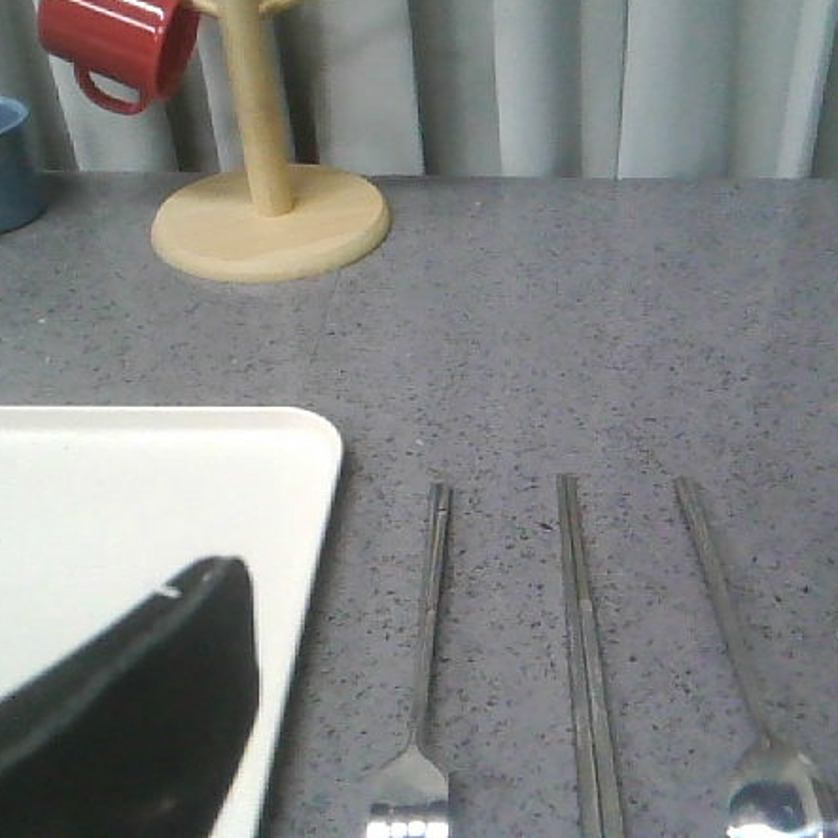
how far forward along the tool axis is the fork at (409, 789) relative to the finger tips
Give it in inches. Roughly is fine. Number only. 5
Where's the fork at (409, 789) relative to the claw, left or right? left
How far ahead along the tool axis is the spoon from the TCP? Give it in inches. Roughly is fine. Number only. 5
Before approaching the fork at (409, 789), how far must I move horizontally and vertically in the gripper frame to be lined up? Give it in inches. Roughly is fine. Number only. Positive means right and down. [-2, 7]
